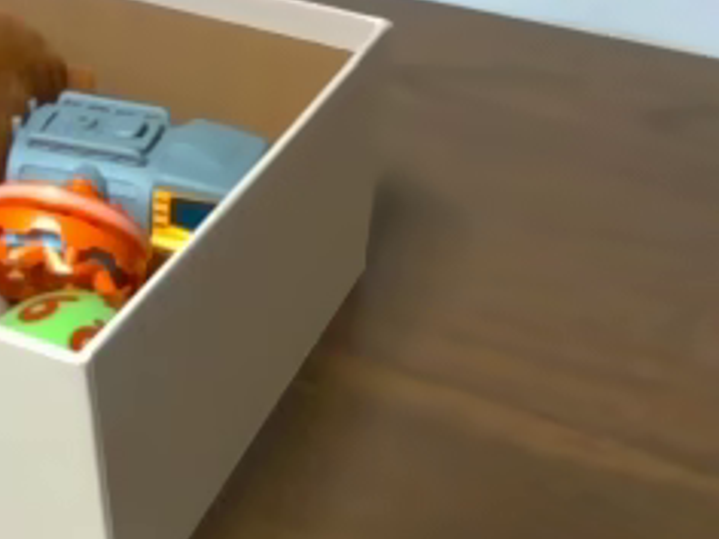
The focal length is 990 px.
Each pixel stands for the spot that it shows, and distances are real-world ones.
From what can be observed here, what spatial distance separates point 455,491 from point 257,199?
0.385 feet

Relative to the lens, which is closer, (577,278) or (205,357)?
(205,357)

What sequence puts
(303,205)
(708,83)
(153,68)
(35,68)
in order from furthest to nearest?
(708,83) → (153,68) → (35,68) → (303,205)

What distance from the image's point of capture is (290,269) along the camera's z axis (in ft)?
0.983

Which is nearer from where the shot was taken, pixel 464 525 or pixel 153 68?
pixel 464 525

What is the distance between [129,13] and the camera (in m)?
0.361

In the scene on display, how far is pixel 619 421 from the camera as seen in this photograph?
1.112 ft

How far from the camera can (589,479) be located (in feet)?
1.039

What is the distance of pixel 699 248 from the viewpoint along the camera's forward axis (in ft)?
1.401

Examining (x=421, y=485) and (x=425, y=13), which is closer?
(x=421, y=485)

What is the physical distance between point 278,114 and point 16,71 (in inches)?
3.57

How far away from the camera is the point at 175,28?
1.174ft

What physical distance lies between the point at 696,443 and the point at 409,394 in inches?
3.83

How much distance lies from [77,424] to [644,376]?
225 mm

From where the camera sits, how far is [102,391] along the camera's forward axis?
199mm

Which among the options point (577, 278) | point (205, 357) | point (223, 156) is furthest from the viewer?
point (577, 278)

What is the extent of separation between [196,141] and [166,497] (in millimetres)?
121

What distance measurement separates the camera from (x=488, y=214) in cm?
43.5

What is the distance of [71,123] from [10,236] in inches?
2.03

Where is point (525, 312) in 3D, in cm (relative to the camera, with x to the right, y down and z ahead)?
(6.3, 1.7, 38.2)

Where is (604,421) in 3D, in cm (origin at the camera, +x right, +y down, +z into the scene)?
(8.3, 5.2, 33.8)

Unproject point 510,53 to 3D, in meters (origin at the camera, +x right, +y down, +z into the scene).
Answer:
(0.083, -0.119, 0.567)

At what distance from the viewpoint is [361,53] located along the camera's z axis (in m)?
0.303
